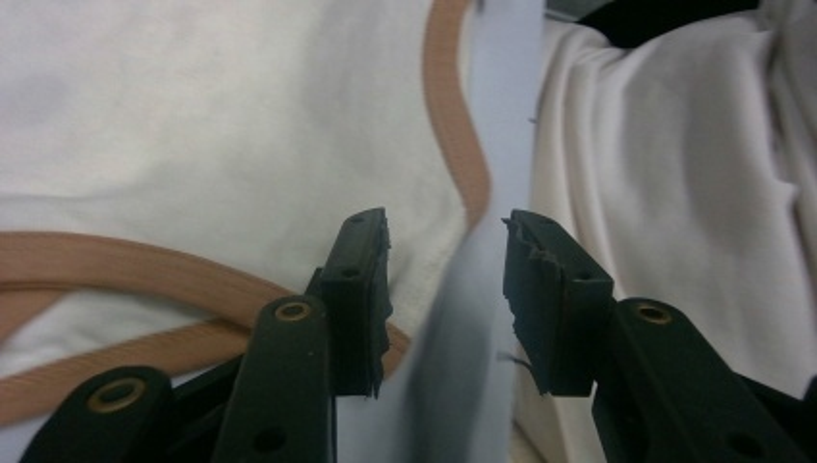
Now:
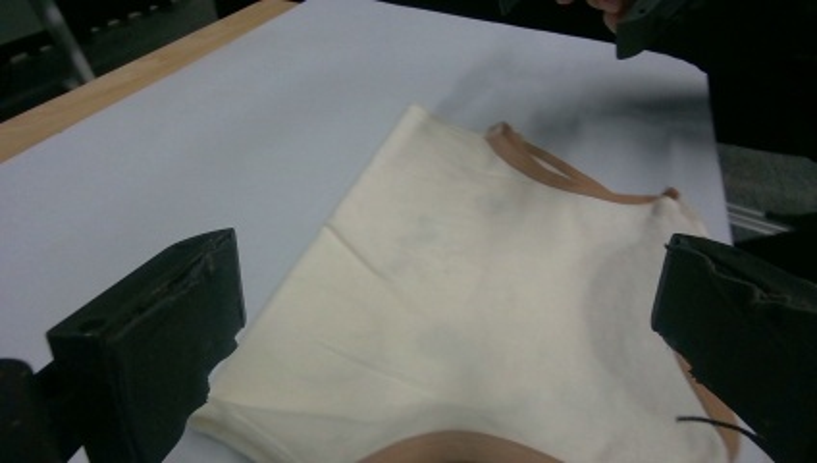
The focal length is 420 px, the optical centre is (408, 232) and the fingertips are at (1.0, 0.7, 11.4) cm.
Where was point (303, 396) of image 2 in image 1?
out of view
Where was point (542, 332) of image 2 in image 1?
[224, 80]
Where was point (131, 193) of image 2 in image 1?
out of view
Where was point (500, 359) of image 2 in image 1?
[138, 122]
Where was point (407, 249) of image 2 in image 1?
out of view
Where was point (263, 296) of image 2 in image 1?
out of view
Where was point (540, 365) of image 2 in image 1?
[207, 125]
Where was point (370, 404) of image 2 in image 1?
out of view
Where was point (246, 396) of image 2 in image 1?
out of view
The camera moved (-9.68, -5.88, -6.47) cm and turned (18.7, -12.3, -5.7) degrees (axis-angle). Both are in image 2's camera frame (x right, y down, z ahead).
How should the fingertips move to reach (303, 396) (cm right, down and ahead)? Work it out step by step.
Same point in image 1: out of view, so can't triangulate
Estimated depth ≈ 19.4 cm
Right of the camera = (x - centre x) · depth / focal length = (303 - 408) · 19.4 / 420 = -4.8 cm
Down from the camera = (y - centre y) · depth / focal length = (396 - 232) · 19.4 / 420 = 7.6 cm
Offset = (right, down, depth) - fingertips = (-4.8, 7.6, 19.4) - (1.0, 0.7, 11.4) = (-5.8, 6.9, 8.0) cm
Is that point where the fingertips would close? no
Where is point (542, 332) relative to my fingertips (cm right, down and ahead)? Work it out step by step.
Same point in image 1: (224, 80)
Lens distortion: small
Without the rotation = (224, 80) rotated by (-18.7, 12.3, 5.7) degrees = (339, 217)
Disparity in x = 339 - 542 = -203 px
Pixels from centre = 339 - 408 = -69 px
Depth = (focal length · move right - pixels from centre · move ahead) / disparity = (420 · (-9.68) - (-69) · (-6.47)) / (-203) = (-4065.6 - 446.43) / (-203) = -4512.03 / (-203) = 22.2 cm
Right of the camera = (x - centre x) · depth / focal length = (542 - 408) · 22.2 / 420 = 7.1 cm
Down from the camera = (y - centre y) · depth / focal length = (332 - 232) · 22.2 / 420 = 5.3 cm
Offset = (right, down, depth) - fingertips = (7.1, 5.3, 22.2) - (1.0, 0.7, 11.4) = (6.1, 4.6, 10.8) cm
Is that point where the fingertips would close? no
